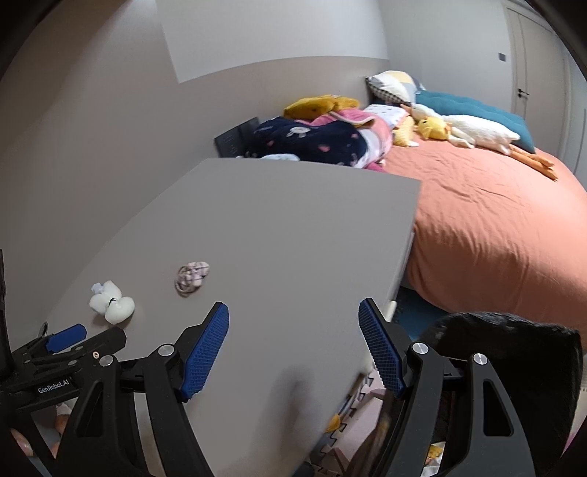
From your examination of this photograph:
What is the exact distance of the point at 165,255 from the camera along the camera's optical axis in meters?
0.275

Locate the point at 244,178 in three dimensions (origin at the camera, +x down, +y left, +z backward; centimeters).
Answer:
(-12.0, 8.7, -37.9)

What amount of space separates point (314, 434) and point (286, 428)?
20mm

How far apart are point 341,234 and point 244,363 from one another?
0.161m

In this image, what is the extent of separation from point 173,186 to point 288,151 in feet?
0.901

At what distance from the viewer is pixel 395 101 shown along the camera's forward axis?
1.277 meters

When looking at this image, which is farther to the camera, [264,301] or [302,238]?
[302,238]

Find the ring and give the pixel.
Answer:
[192, 275]

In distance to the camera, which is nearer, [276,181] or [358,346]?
[358,346]

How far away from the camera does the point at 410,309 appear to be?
2.749 ft

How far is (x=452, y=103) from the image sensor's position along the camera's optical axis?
108.5cm

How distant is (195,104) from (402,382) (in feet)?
1.996

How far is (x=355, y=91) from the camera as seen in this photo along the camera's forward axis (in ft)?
3.787

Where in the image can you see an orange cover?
(495, 228)

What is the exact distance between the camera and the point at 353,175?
0.317 meters

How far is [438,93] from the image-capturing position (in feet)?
4.031

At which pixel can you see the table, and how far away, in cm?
(294,220), 26.9 cm

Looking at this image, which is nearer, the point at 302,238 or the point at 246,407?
the point at 246,407

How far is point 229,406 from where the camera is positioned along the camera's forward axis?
5.29 inches

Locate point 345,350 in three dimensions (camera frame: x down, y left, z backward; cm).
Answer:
(7.8, -3.8, -15.4)
